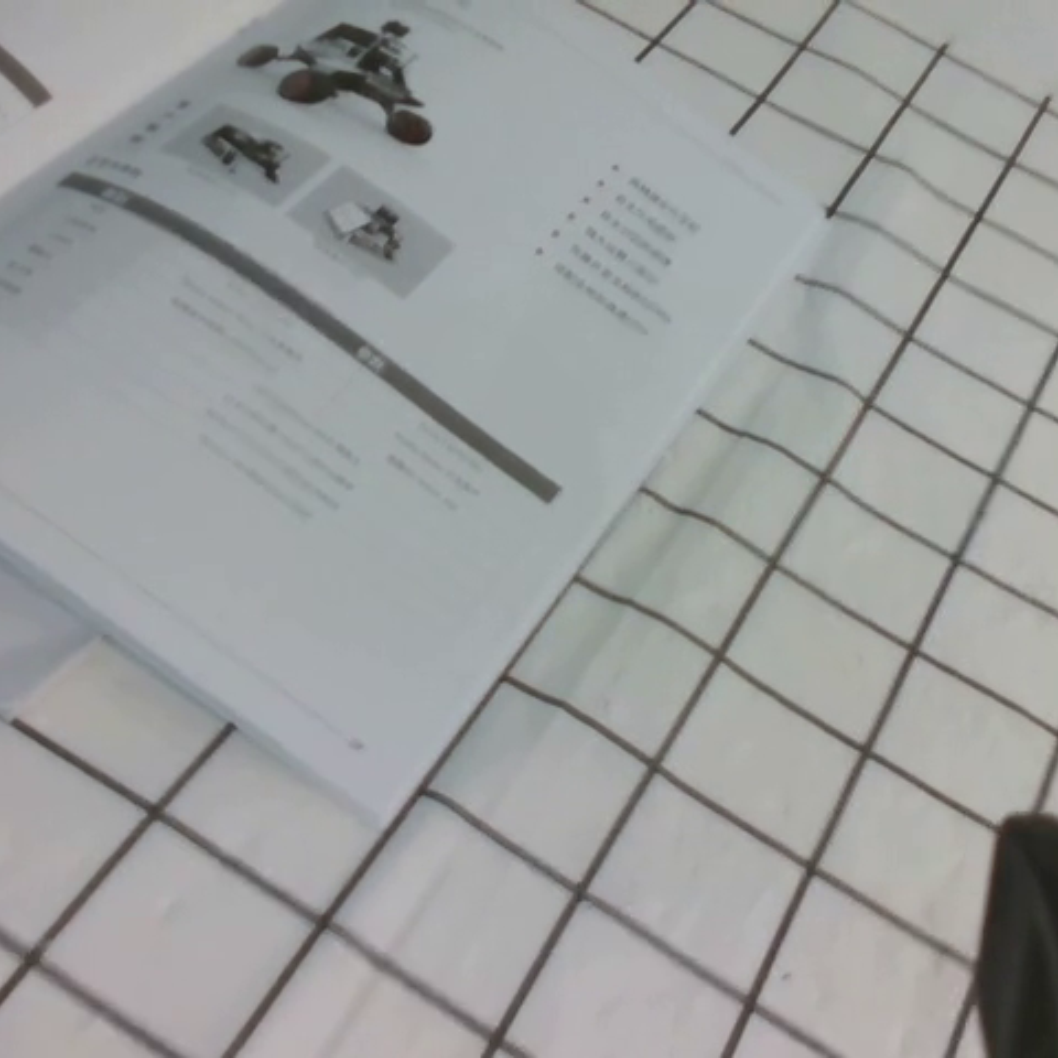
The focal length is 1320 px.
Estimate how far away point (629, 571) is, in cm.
37.2
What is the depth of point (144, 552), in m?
0.333
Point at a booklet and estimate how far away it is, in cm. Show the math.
Location: (307, 369)
Edge pixels: (79, 139), (603, 527)
Size in the image = √((603 − 79)² + (527 − 139)²) = 652 px
Physical size ≈ 19.4 cm
Depth = focal length × physical size / size in the image = 1320 × 19.4 / 652 = 39.3 cm
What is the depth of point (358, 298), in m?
0.388
